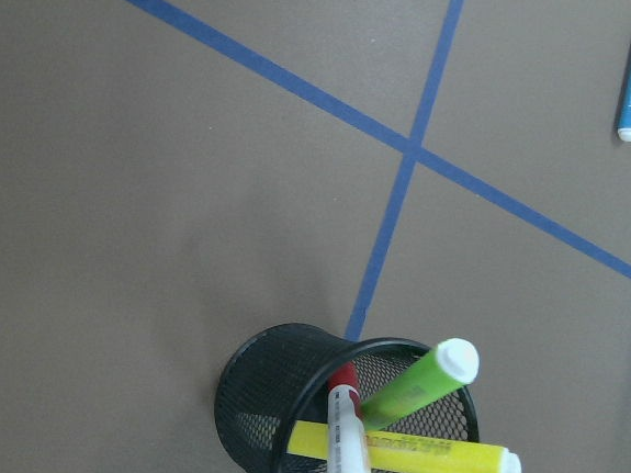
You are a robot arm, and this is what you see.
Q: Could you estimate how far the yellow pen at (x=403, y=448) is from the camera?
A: It's roughly 187 mm from the lens.
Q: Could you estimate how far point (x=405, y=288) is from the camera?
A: It's roughly 305 mm from the lens.
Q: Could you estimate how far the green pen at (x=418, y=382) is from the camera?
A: It's roughly 169 mm from the lens.
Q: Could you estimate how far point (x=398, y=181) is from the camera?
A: It's roughly 306 mm from the lens.
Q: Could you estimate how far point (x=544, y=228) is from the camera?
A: It's roughly 354 mm from the lens.
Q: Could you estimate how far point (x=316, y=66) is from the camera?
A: It's roughly 287 mm from the lens.
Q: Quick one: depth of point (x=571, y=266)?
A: 364 mm.
